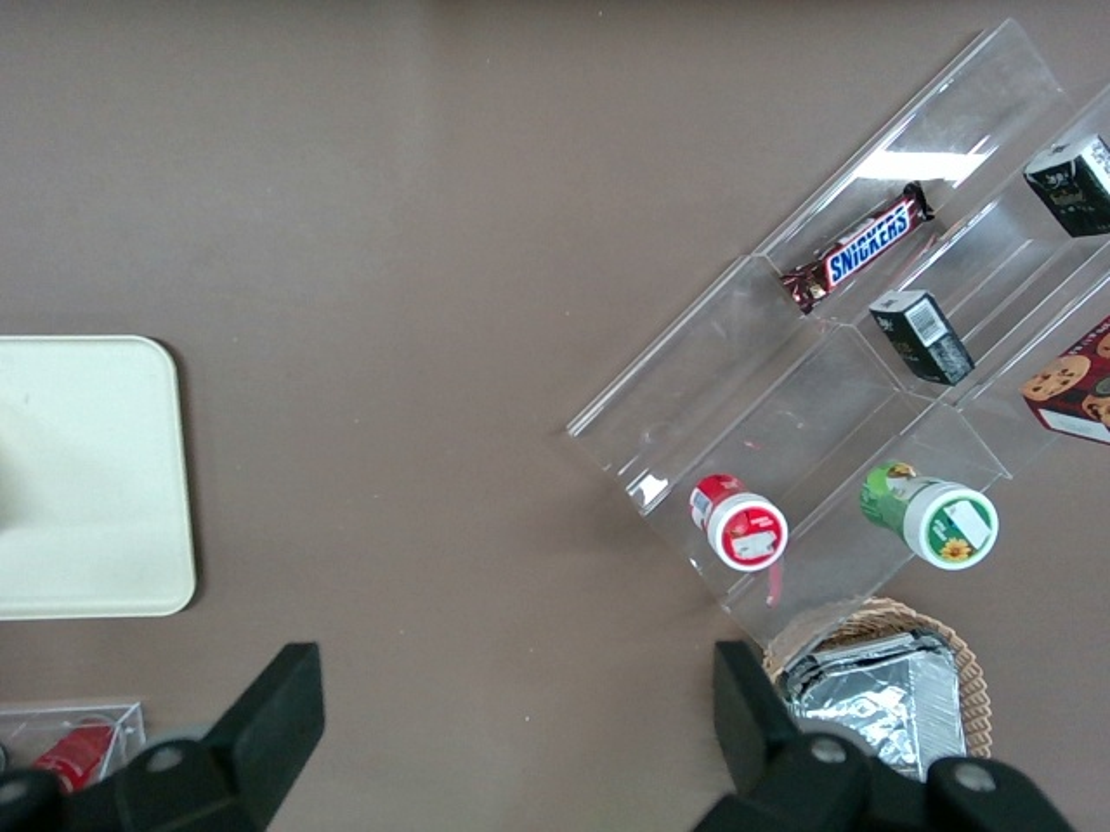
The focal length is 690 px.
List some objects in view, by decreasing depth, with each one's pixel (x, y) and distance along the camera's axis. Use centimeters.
1. clear plastic tray: [769, 394], 62.3 cm
2. chocolate bar: [809, 285], 55.2 cm
3. small black box: [913, 321], 47.2 cm
4. red white container: [746, 531], 44.4 cm
5. green white container: [951, 526], 42.7 cm

